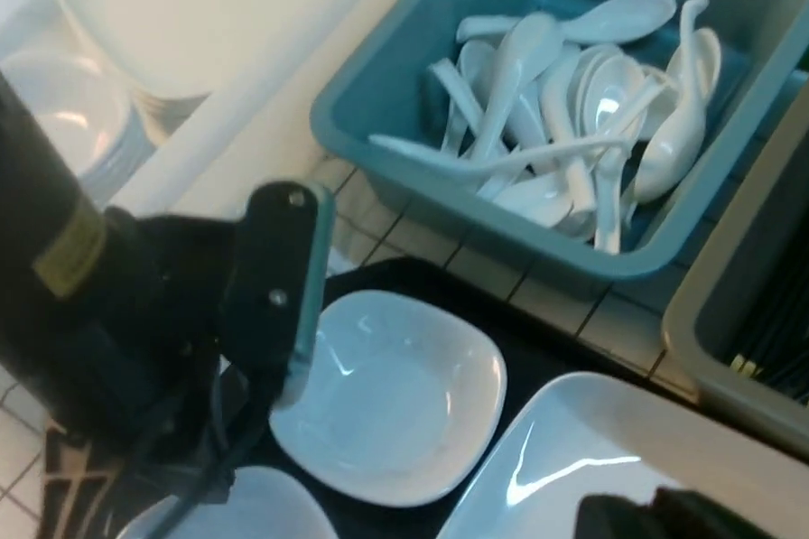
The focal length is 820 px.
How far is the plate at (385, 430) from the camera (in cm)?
48.6
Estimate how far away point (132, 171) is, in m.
0.51
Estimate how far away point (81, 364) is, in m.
0.28
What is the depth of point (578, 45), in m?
0.57
